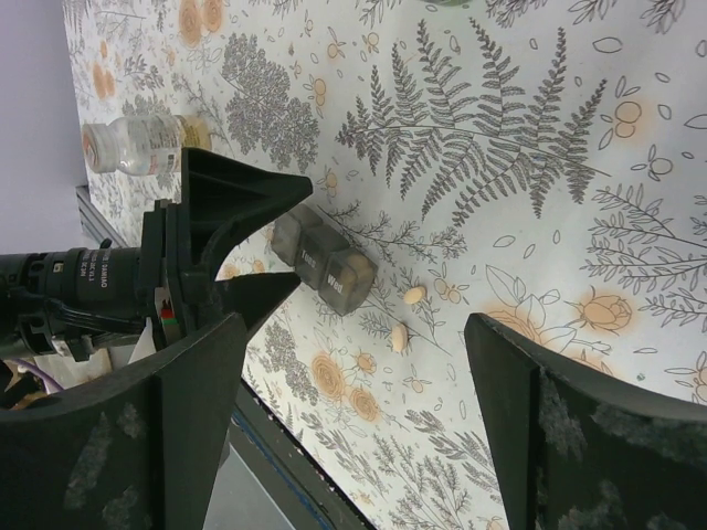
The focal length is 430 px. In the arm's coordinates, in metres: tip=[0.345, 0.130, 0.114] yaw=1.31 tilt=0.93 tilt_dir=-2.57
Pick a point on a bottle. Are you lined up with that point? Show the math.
Bottle: pixel (138, 146)
Where the gripper would land if lowered straight down: (500, 262)
Offset right in the image ≈ -0.291 m
Offset up in the image ≈ 0.057 m
Image right, in the arm's axes = (cos(yaw), sin(yaw)) = (cos(1.31), sin(1.31)) = (0.258, 0.966)
Image up, in the arm's axes = (-sin(yaw), cos(yaw)) = (-0.966, 0.258)
Move = offset right · image right + offset up · image up = -0.291 · (0.258, 0.966) + 0.057 · (-0.966, 0.258) = (-0.130, -0.266) m
Goal = tip + move = (0.345, 0.130) + (-0.130, -0.266) = (0.215, -0.136) m
Distance to move = √((-0.130)² + (-0.266)²) = 0.296 m
Lined up (within 0.02 m)? 0.296 ≥ 0.02, so no
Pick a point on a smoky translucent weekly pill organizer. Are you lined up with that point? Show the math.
Smoky translucent weekly pill organizer: pixel (333, 267)
Where the gripper would land if lowered straight down: (500, 262)
Offset right in the image ≈ -0.104 m
Offset up in the image ≈ -0.019 m
Image right, in the arm's axes = (cos(yaw), sin(yaw)) = (cos(1.31), sin(1.31)) = (0.258, 0.966)
Image up, in the arm's axes = (-sin(yaw), cos(yaw)) = (-0.966, 0.258)
Move = offset right · image right + offset up · image up = -0.104 · (0.258, 0.966) + (-0.019) · (-0.966, 0.258) = (-0.008, -0.105) m
Goal = tip + move = (0.345, 0.130) + (-0.008, -0.105) = (0.337, 0.025) m
Distance to move = √((-0.008)² + (-0.105)²) = 0.105 m
Lined up (within 0.02 m)? 0.105 ≥ 0.02, so no
